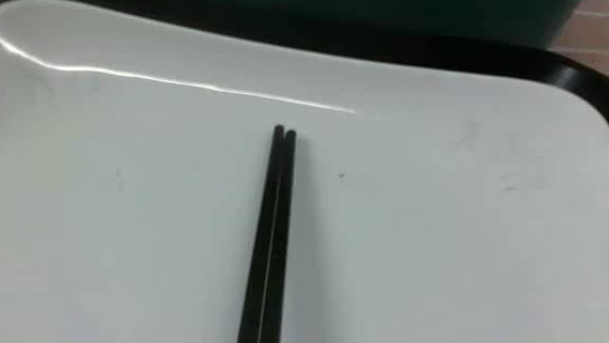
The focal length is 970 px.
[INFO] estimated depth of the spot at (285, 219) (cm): 33.2
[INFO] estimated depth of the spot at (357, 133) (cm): 36.9
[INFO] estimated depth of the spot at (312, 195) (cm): 34.3
